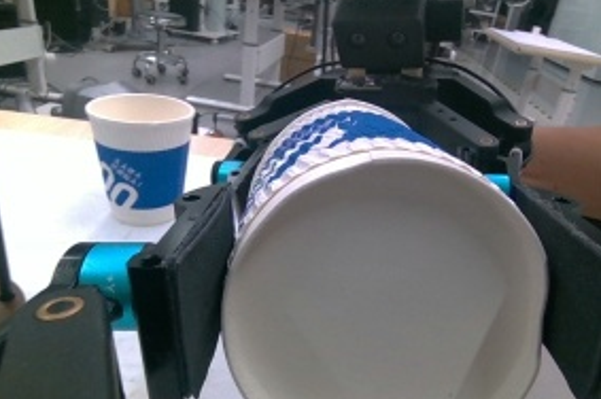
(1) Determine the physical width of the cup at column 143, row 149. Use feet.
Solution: 0.2
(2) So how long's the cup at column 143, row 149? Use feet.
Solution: 0.4
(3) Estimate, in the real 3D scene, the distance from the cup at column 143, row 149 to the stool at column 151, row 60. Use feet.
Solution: 10.5
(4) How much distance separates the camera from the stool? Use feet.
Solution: 10.4
